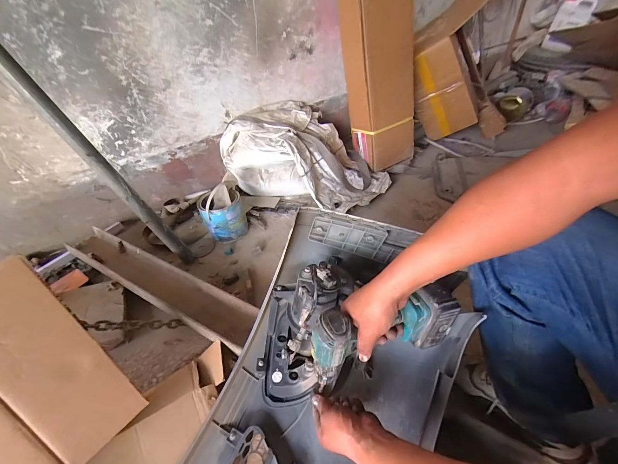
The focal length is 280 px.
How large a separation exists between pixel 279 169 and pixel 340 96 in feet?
2.022

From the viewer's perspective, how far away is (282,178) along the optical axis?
1252 millimetres

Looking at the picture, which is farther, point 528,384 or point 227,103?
point 227,103

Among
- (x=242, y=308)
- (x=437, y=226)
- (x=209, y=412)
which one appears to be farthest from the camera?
(x=242, y=308)

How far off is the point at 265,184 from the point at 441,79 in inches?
35.65

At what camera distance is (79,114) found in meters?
1.003

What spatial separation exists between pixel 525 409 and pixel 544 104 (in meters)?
1.819

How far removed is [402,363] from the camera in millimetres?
544

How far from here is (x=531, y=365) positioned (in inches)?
18.59

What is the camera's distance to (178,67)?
1090mm

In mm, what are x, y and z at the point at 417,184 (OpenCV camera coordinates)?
(489, -213, 1258)

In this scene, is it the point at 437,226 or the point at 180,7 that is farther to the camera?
the point at 180,7

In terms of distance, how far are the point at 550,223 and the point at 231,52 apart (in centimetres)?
127.8

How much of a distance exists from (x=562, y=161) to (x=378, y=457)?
40.6 centimetres

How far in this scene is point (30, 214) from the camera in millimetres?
1069

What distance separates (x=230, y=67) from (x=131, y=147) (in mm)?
526

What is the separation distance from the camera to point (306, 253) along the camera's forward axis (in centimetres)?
66.0

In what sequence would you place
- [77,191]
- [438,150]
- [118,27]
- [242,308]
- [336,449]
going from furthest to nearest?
[438,150] → [77,191] → [118,27] → [242,308] → [336,449]

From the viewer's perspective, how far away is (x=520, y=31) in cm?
185.8

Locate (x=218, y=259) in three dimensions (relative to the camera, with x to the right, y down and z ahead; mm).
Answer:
(-341, 102, 1044)

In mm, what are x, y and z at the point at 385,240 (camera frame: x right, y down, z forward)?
(166, 19, 606)

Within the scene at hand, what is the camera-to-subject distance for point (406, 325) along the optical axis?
0.462m

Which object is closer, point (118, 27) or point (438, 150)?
point (118, 27)
